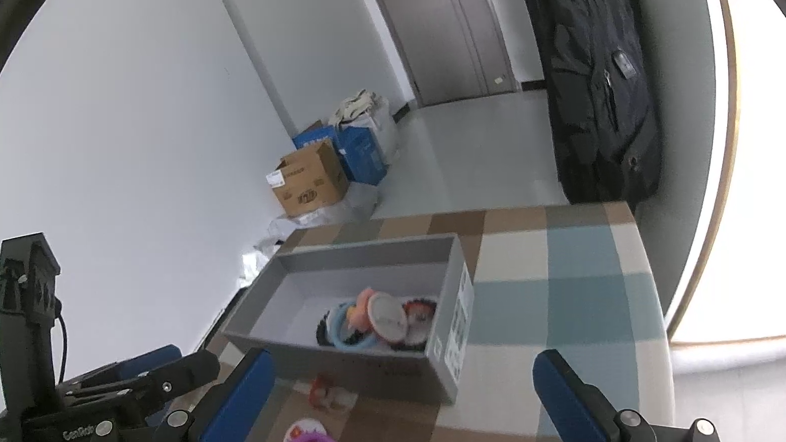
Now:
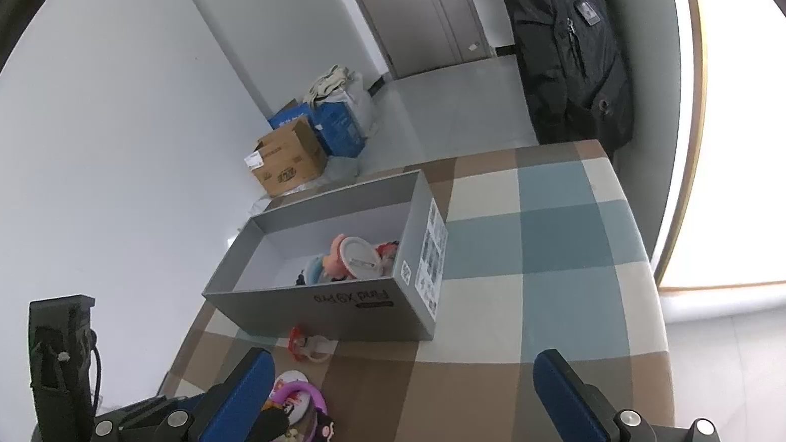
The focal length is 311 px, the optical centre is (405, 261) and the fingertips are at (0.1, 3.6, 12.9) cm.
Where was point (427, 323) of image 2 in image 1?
[450, 390]
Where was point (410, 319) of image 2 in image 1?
[434, 385]
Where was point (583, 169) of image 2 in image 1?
[611, 235]
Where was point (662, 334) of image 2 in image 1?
[671, 409]
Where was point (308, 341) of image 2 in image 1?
[328, 392]
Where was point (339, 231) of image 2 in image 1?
[367, 283]
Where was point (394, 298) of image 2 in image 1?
[423, 371]
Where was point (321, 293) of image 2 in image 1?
[351, 358]
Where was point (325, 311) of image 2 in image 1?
[351, 371]
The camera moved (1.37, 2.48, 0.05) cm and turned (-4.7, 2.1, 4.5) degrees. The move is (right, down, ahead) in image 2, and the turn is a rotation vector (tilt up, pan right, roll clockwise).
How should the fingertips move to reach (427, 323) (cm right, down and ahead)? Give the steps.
Same point in image 1: (450, 390)
Lens distortion: too large to triangulate
Estimated depth ≈ 18.2 cm
Right of the camera = (x - centre x) * depth / focal length = (427 - 405) * 18.2 / 311 = 1.3 cm
Down from the camera = (y - centre y) * depth / focal length = (323 - 261) * 18.2 / 311 = 3.6 cm
From the fingertips = (right, down, depth) - fingertips = (1.3, 3.6, 18.2) - (0.1, 3.6, 12.9) = (1.2, 0.0, 5.3) cm
Would the fingertips close on that exact spot? no
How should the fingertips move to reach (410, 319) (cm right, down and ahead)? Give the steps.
Same point in image 1: (434, 385)
Lens distortion: too large to triangulate
Estimated depth ≈ 17.4 cm
Right of the camera = (x - centre x) * depth / focal length = (410 - 405) * 17.4 / 311 = 0.3 cm
Down from the camera = (y - centre y) * depth / focal length = (319 - 261) * 17.4 / 311 = 3.2 cm
From the fingertips = (right, down, depth) - fingertips = (0.3, 3.2, 17.4) - (0.1, 3.6, 12.9) = (0.2, -0.4, 4.5) cm
Would the fingertips close on that exact spot? no
